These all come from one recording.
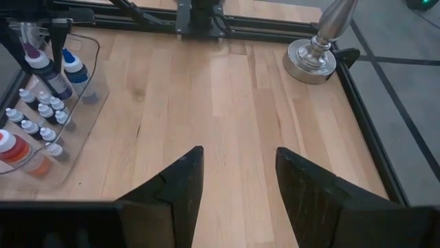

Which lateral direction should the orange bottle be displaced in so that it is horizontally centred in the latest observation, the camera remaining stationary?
Right.

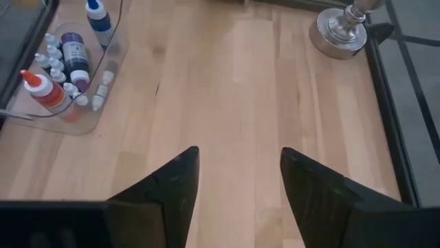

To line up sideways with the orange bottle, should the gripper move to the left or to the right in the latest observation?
Left.

